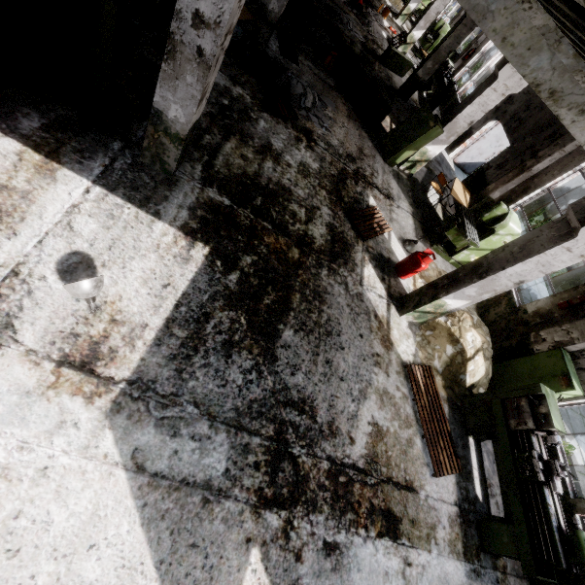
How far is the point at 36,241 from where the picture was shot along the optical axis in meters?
3.71

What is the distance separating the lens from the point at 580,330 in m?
6.76

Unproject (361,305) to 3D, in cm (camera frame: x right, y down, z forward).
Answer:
(142, 27, 653)

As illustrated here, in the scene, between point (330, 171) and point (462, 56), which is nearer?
point (330, 171)

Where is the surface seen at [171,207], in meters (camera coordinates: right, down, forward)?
(-1.96, -1.38, 4.98)

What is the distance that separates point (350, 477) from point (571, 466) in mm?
7769

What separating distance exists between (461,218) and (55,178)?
9.36m

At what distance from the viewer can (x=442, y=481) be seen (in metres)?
5.70

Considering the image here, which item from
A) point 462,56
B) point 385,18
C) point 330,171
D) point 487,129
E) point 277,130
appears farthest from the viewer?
point 385,18

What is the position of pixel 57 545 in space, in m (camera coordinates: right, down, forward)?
(-2.13, 2.30, 2.79)

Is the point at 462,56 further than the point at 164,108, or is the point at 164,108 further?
the point at 462,56

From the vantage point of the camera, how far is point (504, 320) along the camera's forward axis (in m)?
8.51

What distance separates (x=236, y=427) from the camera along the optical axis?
4101 millimetres

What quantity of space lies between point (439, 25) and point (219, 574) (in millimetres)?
26143

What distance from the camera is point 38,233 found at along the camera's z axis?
12.3ft

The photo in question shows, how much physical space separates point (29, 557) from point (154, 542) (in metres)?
1.03

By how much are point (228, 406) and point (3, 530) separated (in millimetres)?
2296

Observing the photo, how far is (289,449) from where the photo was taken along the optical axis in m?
4.37

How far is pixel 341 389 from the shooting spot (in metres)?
5.32

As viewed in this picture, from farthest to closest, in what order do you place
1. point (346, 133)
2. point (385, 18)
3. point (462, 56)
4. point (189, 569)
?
point (385, 18) > point (462, 56) > point (346, 133) > point (189, 569)

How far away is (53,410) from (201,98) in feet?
13.7

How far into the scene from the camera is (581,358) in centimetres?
673
